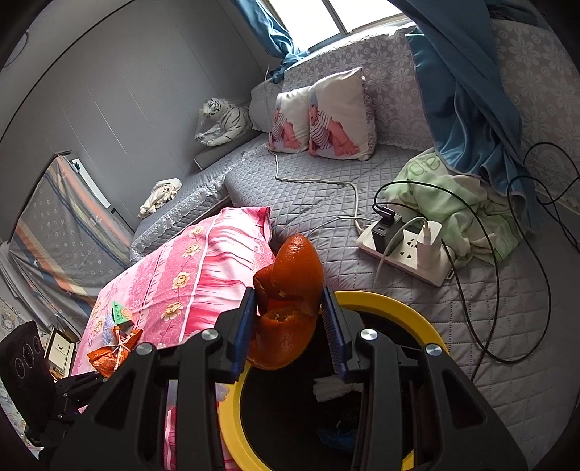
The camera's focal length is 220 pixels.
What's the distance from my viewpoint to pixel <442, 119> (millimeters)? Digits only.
442
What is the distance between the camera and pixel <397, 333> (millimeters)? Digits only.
228
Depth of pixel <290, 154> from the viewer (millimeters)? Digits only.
1154
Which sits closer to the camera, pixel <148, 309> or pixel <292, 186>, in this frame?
pixel <148, 309>
